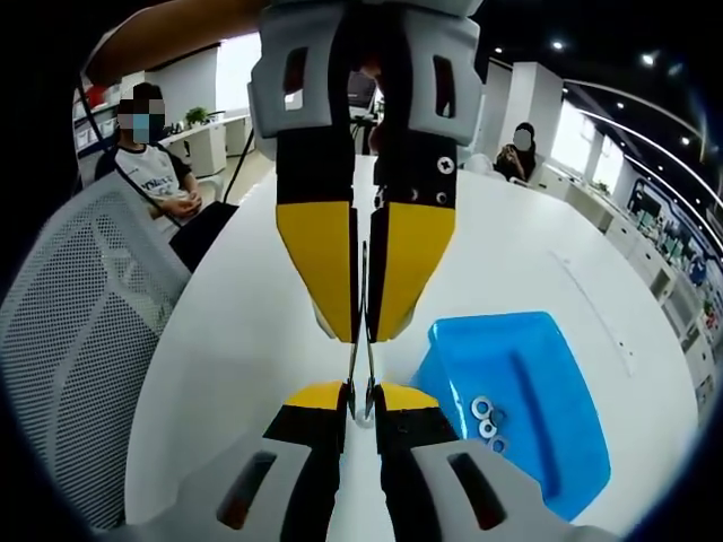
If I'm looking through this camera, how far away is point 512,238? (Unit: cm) roughly 36.4 cm
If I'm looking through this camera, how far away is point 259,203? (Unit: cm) roughly 36.6 cm
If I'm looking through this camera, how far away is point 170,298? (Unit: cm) roughly 20.3 cm
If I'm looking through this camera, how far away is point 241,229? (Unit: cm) roughly 30.2 cm
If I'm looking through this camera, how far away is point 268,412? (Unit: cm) roughly 13.7 cm
